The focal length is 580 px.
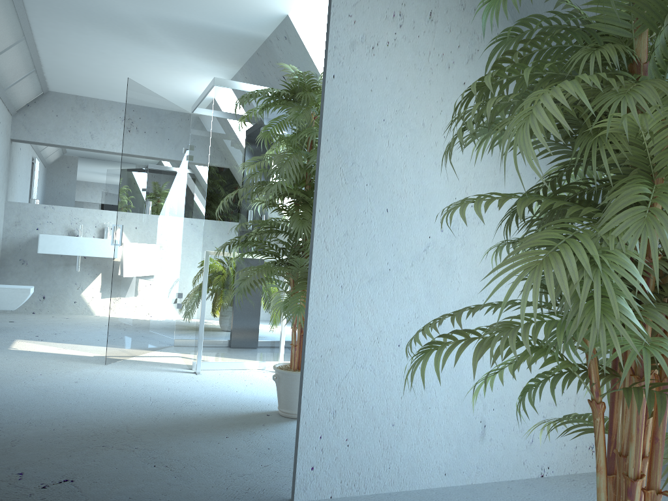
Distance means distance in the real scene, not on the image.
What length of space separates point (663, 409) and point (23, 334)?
169cm

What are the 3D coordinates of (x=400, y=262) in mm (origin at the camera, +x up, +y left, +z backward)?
(-46, -257, -2223)

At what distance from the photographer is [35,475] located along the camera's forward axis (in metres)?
1.76

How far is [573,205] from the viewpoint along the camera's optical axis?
1.18 metres

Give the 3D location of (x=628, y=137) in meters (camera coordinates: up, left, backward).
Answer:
(0.22, -0.56, -1.10)

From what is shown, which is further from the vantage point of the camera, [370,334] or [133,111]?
[370,334]

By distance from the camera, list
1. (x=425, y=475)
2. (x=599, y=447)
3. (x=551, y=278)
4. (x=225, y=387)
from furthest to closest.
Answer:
(x=425, y=475), (x=225, y=387), (x=599, y=447), (x=551, y=278)

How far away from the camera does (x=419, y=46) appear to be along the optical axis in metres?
2.24

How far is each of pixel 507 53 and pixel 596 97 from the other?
0.37m

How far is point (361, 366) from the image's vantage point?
2.17 m

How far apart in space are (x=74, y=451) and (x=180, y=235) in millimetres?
749

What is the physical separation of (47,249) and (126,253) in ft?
0.75

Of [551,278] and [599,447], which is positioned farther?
[599,447]

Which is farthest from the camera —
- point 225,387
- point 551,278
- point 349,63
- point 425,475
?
point 425,475

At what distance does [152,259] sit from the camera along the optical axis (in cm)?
188

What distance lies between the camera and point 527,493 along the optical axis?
232 cm

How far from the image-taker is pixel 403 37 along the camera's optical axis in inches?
86.9

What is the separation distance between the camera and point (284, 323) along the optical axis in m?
2.06

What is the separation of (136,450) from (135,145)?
99 centimetres

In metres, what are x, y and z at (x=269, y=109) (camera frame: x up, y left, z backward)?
(0.49, 0.23, -2.03)

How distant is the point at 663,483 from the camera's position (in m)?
2.55

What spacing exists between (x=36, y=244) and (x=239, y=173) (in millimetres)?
669

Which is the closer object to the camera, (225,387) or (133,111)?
(133,111)
